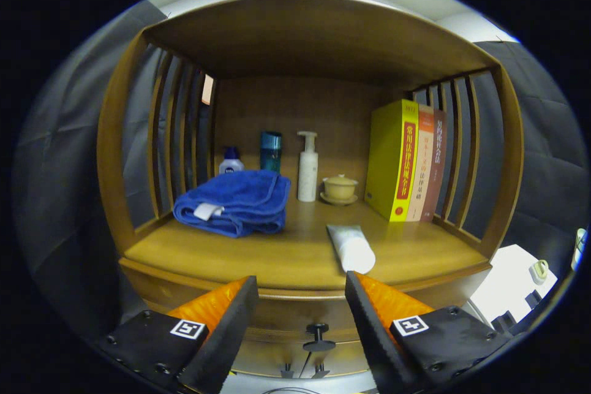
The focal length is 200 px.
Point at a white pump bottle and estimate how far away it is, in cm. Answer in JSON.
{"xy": [307, 167], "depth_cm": 46.6}
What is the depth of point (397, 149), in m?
0.341
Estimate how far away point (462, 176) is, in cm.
70.3
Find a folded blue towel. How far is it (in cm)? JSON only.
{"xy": [237, 203], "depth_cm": 29.3}
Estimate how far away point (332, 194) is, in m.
0.454
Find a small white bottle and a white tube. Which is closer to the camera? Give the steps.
Small white bottle: at (231, 160), depth: about 45.5 cm
White tube: at (352, 249), depth: about 21.3 cm
Compare the depths: 21.3 < 45.5
Closer: white tube
